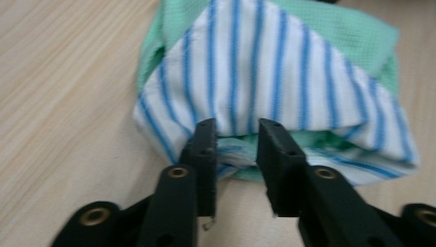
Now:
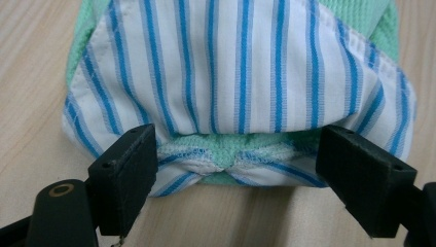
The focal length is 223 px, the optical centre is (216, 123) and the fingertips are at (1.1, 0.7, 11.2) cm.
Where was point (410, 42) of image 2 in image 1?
[410, 86]
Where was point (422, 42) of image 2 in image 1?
[419, 87]
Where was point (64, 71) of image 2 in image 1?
[132, 75]
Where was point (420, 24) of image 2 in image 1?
[418, 73]
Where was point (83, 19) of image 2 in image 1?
[150, 39]
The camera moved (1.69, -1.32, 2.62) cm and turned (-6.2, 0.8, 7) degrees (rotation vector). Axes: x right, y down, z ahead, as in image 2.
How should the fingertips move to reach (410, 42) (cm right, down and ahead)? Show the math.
In image 1: (410, 86)
Lens distortion: small
With the camera's turn undone = (410, 86) rotated by (6.2, -0.8, -7) degrees = (403, 37)
Parallax in x = 403 - 410 = -7 px, too small to triangulate
Estimated depth ≈ 14.4 cm
Right of the camera = (x - centre x) × depth / focal length = (410 - 216) × 14.4 / 223 = 12.5 cm
Down from the camera = (y - centre y) × depth / focal length = (42 - 123) × 14.4 / 223 = -5.2 cm
From the fingertips = (right, down, depth) - fingertips = (12.5, -5.2, 14.4) - (1.1, 0.7, 11.2) = (11.4, -5.9, 3.2) cm
Between the fingers? no
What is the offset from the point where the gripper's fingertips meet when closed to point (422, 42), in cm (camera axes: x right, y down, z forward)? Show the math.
In image 1: (419, 87)
Lens distortion: small
With the camera's turn undone = (419, 87) rotated by (6.2, -0.8, -7) degrees = (412, 37)
Parallax in x = 412 - 422 = -10 px
Pixels from centre = 412 - 216 = 196 px
Depth = (focal length × move right - pixels from centre × move ahead) / parallax = (223 × 1.69 - 196 × 2.62) / (-10) = (376.87 - 513.52) / (-10) = -136.65 / (-10) = 13.7 cm
Right of the camera = (x - centre x) × depth / focal length = (422 - 216) × 13.7 / 223 = 12.7 cm
Down from the camera = (y - centre y) × depth / focal length = (42 - 123) × 13.7 / 223 = -5.0 cm
From the fingertips = (right, down, depth) - fingertips = (12.7, -5.0, 13.7) - (1.1, 0.7, 11.2) = (11.6, -5.7, 2.5) cm
Between the fingers? no
